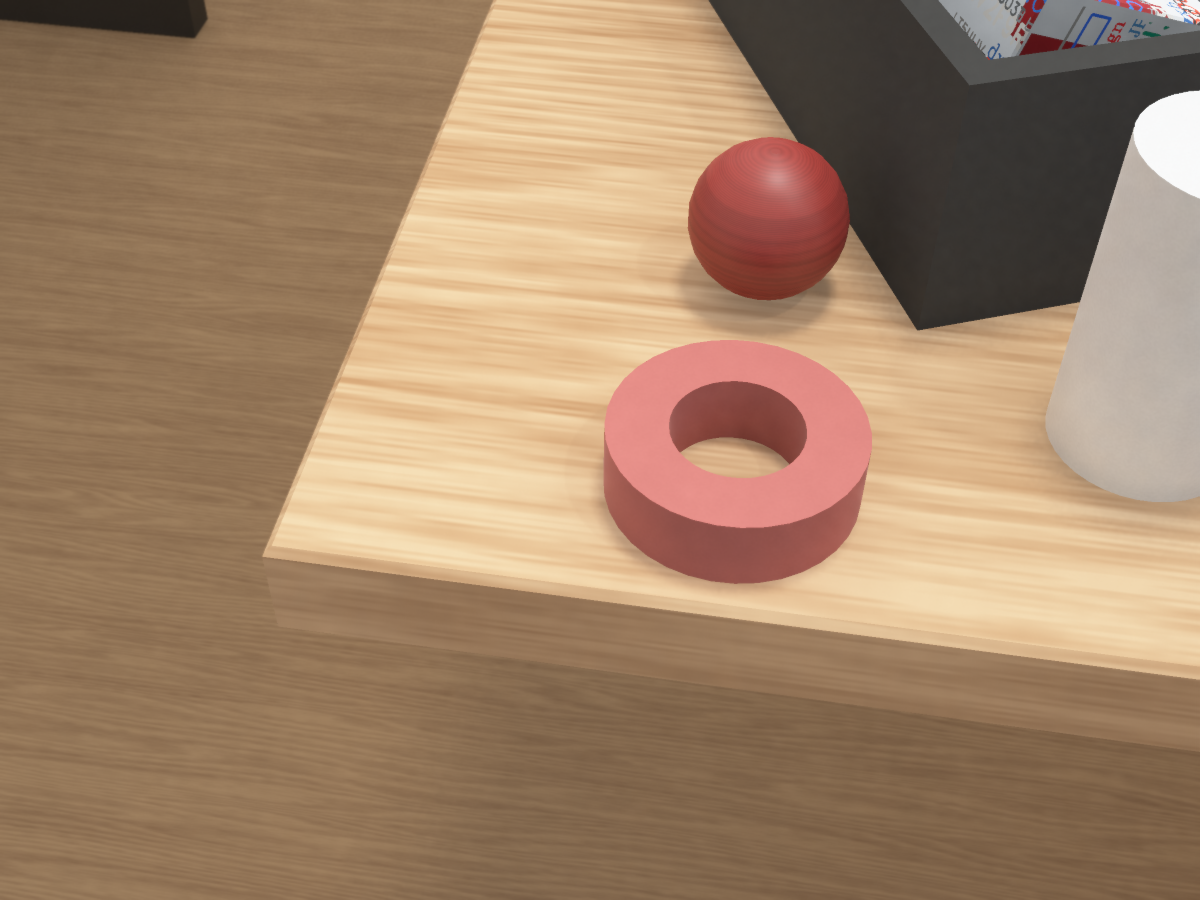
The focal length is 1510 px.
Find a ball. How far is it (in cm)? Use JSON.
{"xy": [768, 218], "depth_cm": 38.0}
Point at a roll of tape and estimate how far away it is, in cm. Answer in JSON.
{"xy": [732, 511], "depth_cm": 33.0}
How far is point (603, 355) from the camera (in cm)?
39.4
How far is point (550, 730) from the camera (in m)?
1.071
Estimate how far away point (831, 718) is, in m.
1.081
